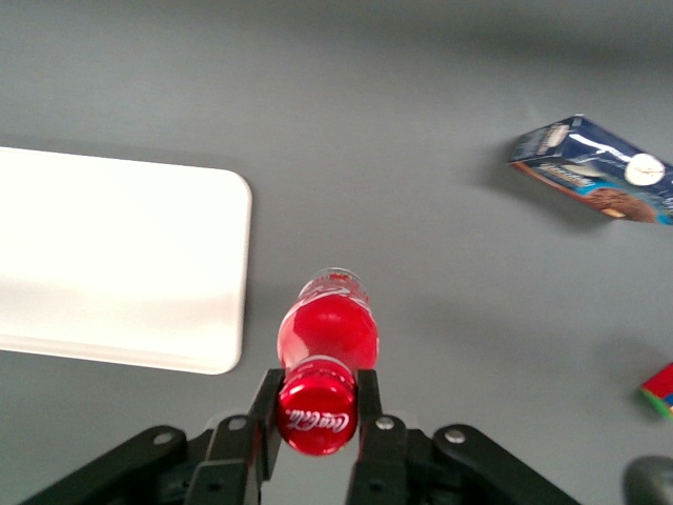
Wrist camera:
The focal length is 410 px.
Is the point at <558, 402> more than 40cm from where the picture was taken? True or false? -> true
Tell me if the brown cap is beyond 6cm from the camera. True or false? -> I'd need a view that shows the brown cap, and this one doesn't.
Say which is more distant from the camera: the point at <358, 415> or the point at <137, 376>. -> the point at <137, 376>
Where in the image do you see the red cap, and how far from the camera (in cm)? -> <317, 420>, 13cm
